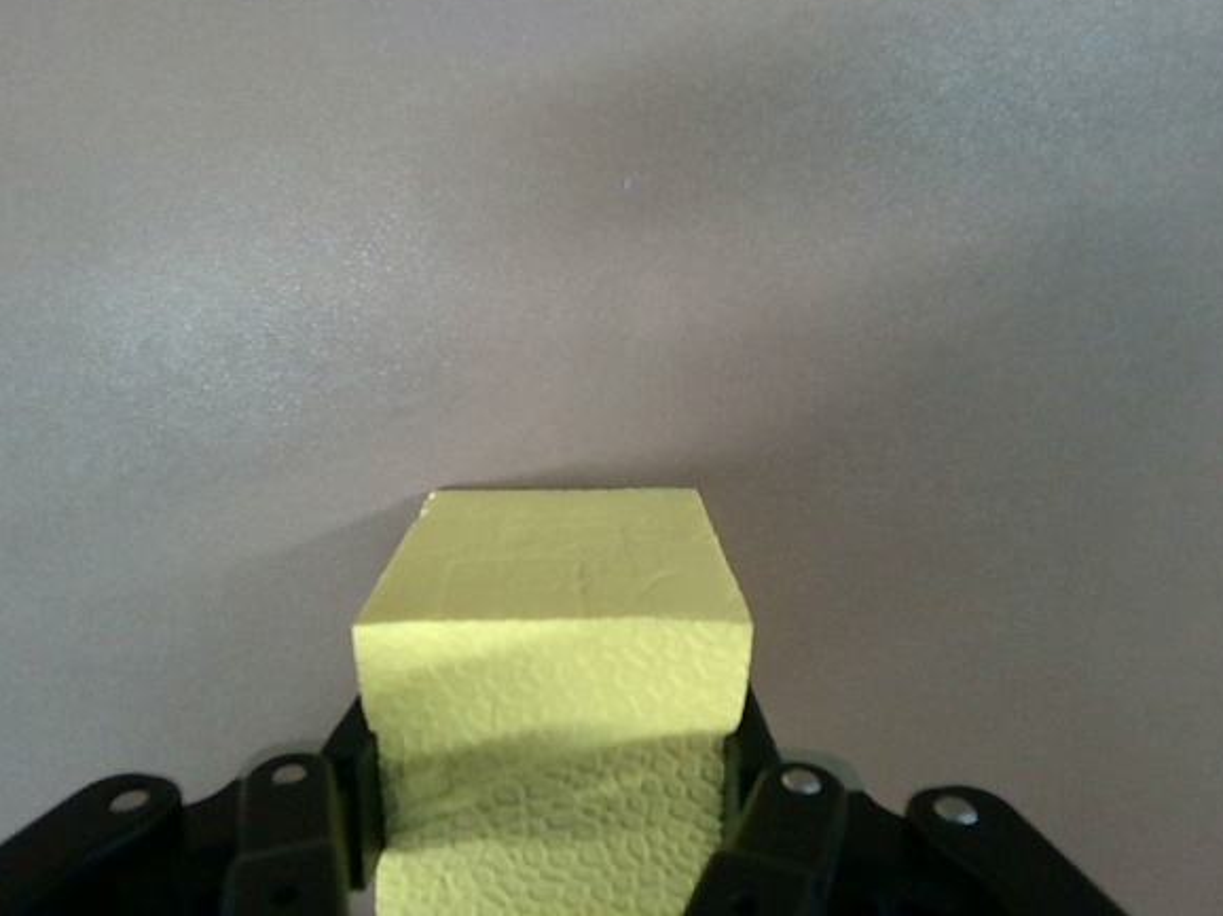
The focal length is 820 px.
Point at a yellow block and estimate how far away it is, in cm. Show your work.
Location: (553, 639)
Edges: (362, 702), (741, 702)
Apparent span = 741 - 362 = 379 px
Real span ≈ 5.8 cm
Depth = focal length * real span / apparent span = 820 * 5.8 / 379 = 12.5 cm
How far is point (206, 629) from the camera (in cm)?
19.1
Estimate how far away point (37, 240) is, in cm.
17.1
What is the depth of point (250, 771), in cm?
11.5
